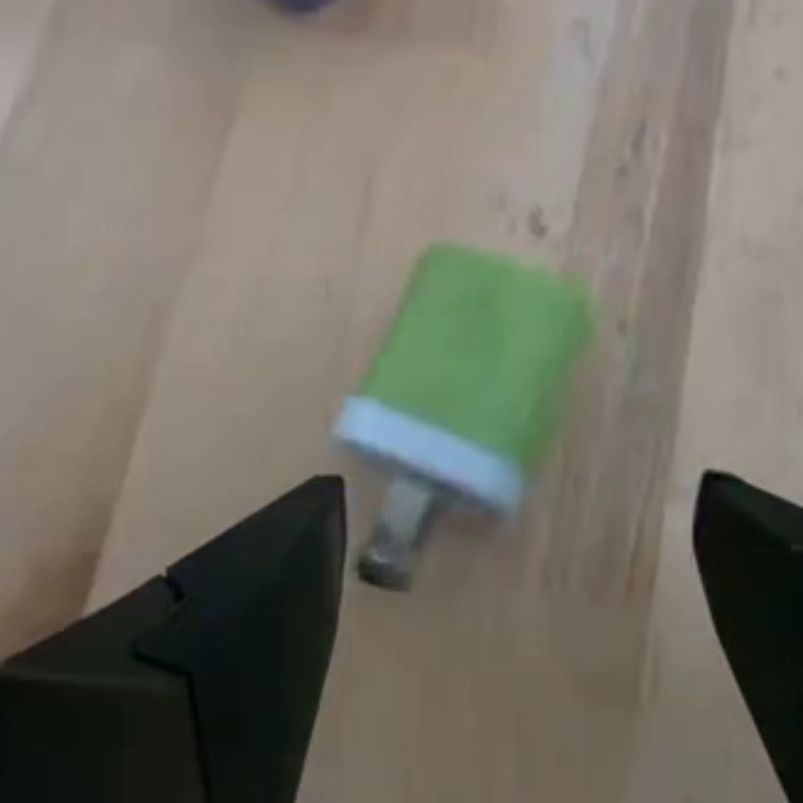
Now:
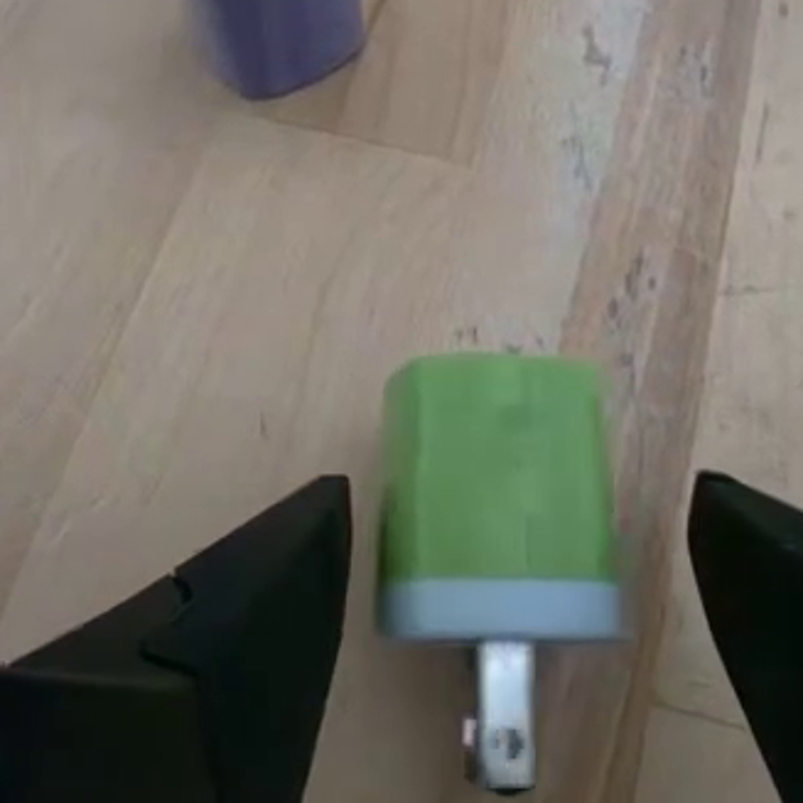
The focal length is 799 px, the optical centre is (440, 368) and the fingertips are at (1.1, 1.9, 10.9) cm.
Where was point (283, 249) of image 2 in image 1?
[330, 143]
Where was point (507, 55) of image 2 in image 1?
out of view
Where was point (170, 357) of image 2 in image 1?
[243, 244]
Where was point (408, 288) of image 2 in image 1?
[440, 167]
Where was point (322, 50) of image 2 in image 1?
out of view
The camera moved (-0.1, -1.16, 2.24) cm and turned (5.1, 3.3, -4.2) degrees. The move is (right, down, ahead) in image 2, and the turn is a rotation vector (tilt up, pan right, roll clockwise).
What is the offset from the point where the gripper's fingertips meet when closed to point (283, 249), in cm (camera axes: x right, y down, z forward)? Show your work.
In image 1: (330, 143)
Lens distortion: small
Without the rotation = (330, 143) rotated by (-5.1, -3.3, 4.2) degrees = (300, 207)
Disparity in y = 207 - 249 = -42 px
Pixels from centre = 207 - 368 = -161 px
Depth = (focal length * move down - pixels from centre * move ahead) / disparity = (799 * (-1.16) - (-161) * 2.24) / (-42) = (-926.84 - (-360.64)) / (-42) = -566.2 / (-42) = 13.5 cm
Right of the camera = (x - centre x) * depth / focal length = (283 - 440) * 13.5 / 799 = -2.7 cm
Down from the camera = (y - centre y) * depth / focal length = (249 - 368) * 13.5 / 799 = -2.0 cm
From the fingertips = (right, down, depth) - fingertips = (-2.7, -2.0, 13.5) - (1.1, 1.9, 10.9) = (-3.8, -3.9, 2.6) cm
Between the fingers? no
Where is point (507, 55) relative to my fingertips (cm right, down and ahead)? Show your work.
In image 1: out of view, so can't triangulate
Estimated depth: about 15.1 cm
Right of the camera = (x - centre x) * depth / focal length = (507 - 440) * 15.1 / 799 = 1.3 cm
Down from the camera = (y - centre y) * depth / focal length = (55 - 368) * 15.1 / 799 = -5.9 cm
From the fingertips = (right, down, depth) - fingertips = (1.3, -5.9, 15.1) - (1.1, 1.9, 10.9) = (0.2, -7.8, 4.2) cm
Between the fingers? no
